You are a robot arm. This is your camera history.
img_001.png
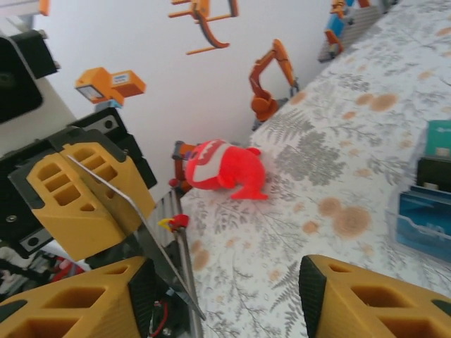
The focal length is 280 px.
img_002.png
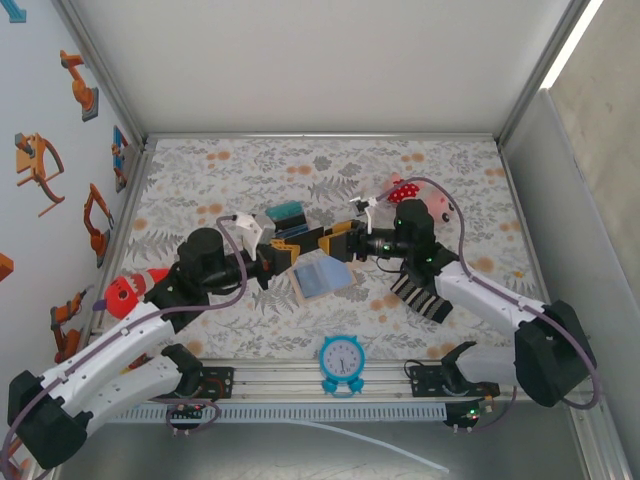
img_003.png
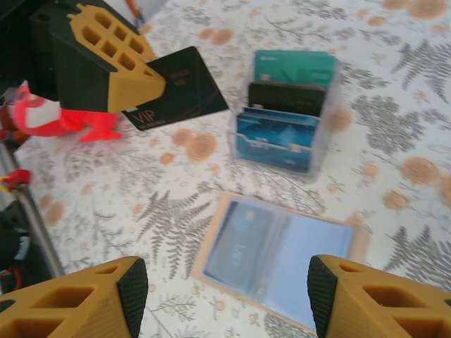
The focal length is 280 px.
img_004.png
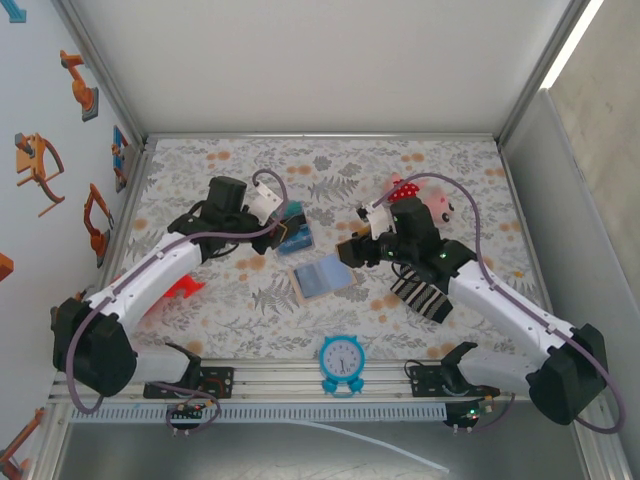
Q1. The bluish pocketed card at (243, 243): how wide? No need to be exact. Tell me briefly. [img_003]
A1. The bluish pocketed card at (243, 243) measures 52 millimeters across.

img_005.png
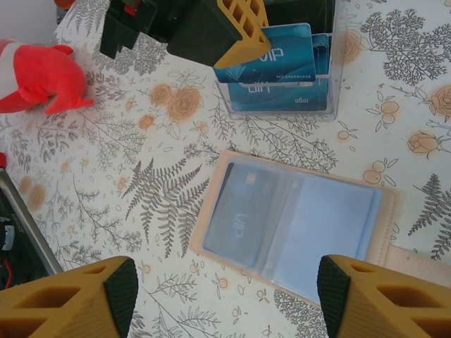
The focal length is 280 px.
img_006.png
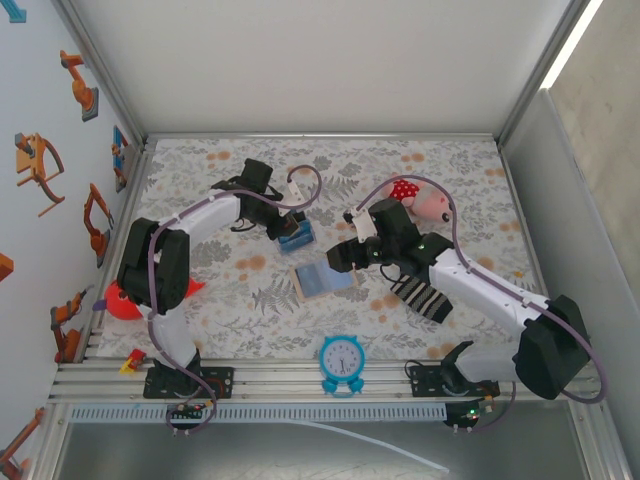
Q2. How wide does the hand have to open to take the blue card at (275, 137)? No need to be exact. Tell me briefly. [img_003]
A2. Width-wise, the blue card at (275, 137) comes in at 53 millimeters.

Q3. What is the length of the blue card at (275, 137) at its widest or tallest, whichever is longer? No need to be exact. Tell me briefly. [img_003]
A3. Tip to tip, the blue card at (275, 137) measures about 85 millimeters.

